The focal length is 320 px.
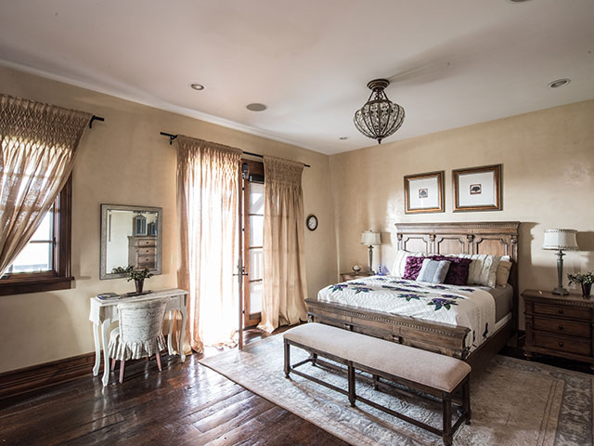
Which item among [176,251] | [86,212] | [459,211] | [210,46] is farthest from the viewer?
[459,211]

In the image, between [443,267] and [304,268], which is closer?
[443,267]

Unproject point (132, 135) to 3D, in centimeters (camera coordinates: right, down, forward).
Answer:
(-178, -95, 349)

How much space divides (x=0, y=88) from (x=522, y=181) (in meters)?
5.55

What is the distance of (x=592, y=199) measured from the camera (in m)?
3.60

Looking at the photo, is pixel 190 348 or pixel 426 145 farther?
pixel 426 145

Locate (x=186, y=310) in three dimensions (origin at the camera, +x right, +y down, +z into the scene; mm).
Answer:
(-1228, 971, 3584)

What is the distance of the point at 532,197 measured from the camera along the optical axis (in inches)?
157

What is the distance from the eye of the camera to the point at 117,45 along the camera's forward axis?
8.27 ft

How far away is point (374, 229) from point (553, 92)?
289 centimetres

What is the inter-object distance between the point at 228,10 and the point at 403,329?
113 inches

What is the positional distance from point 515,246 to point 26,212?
205 inches

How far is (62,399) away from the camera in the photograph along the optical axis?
2.70 m

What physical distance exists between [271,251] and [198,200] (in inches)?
55.0

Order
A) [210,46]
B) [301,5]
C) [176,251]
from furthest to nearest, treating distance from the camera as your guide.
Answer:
[176,251], [210,46], [301,5]

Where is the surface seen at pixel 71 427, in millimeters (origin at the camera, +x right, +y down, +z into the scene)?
(-1616, 1470, 2324)

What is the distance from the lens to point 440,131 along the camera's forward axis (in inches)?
186

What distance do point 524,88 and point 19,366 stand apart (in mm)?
5434

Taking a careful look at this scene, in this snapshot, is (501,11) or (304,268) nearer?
(501,11)

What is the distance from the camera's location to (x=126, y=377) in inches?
121

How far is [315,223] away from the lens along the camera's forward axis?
5.75 metres

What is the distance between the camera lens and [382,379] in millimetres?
3000

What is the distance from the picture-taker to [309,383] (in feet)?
9.75
